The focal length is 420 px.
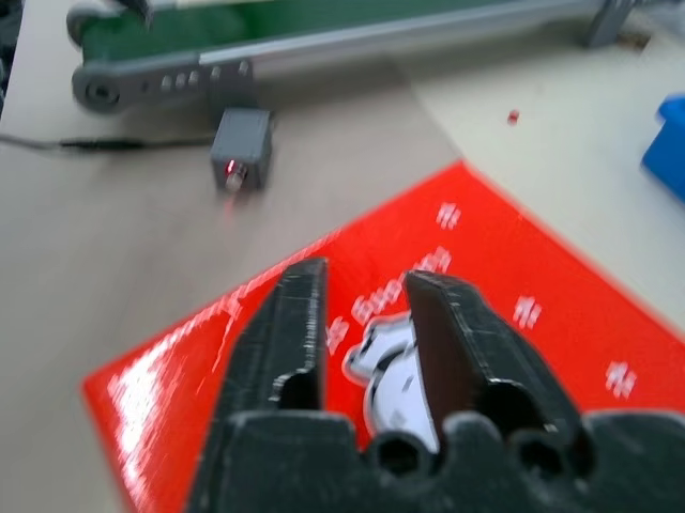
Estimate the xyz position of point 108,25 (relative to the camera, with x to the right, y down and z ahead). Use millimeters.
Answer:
(-188, -188, 342)

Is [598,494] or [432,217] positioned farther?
[432,217]

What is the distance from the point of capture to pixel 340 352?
0.155 meters

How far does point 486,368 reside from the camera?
0.216 feet

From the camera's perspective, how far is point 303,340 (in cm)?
6.8

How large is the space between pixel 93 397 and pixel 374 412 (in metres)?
0.095

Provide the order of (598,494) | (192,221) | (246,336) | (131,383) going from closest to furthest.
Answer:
(598,494) < (246,336) < (131,383) < (192,221)

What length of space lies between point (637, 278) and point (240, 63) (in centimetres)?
33.9

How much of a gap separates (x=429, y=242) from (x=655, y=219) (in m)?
0.257

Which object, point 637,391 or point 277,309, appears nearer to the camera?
point 277,309

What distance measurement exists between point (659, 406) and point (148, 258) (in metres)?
0.284

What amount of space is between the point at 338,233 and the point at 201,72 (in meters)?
0.216

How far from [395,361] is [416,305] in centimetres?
6.0

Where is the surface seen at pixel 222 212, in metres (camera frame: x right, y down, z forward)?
(-0.086, -0.032, 0.314)

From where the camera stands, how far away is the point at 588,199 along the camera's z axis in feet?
1.139

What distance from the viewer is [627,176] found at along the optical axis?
365mm

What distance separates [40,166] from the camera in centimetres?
33.3

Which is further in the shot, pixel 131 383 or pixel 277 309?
pixel 131 383

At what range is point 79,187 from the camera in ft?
1.055

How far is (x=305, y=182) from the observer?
33.7 cm

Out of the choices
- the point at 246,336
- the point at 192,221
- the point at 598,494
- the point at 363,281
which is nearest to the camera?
the point at 598,494

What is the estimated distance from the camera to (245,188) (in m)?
0.329

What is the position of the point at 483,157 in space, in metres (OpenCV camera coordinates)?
(0.126, -0.085, 0.370)
